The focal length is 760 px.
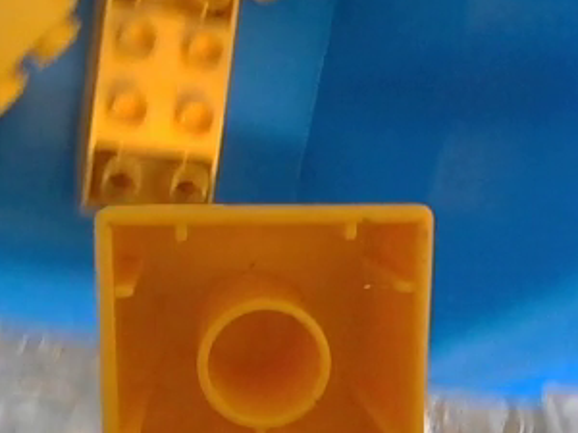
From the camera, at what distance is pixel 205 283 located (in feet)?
0.27

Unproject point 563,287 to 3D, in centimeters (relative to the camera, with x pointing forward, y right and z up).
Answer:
(13.2, 4.7, -1.2)

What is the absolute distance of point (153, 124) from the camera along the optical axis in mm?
175

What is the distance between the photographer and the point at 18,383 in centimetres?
19.2

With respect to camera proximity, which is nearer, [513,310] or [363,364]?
[363,364]

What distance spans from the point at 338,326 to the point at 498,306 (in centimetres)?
7.0

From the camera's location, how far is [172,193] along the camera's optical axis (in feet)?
0.58

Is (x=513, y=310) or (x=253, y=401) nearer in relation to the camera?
(x=253, y=401)

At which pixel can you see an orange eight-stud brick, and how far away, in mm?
(162,76), 175 mm

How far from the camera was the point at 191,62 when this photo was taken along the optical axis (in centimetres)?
17.7

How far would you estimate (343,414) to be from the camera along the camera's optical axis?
0.285ft

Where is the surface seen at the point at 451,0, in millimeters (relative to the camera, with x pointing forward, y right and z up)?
(171, 36, 48)

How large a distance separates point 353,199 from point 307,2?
0.06 meters

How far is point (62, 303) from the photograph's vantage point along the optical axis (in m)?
0.14

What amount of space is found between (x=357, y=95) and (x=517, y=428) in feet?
0.45

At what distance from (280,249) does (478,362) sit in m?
0.09

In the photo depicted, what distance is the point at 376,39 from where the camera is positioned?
0.19 m

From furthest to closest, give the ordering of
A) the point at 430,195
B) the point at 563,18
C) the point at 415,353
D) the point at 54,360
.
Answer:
the point at 54,360
the point at 430,195
the point at 563,18
the point at 415,353
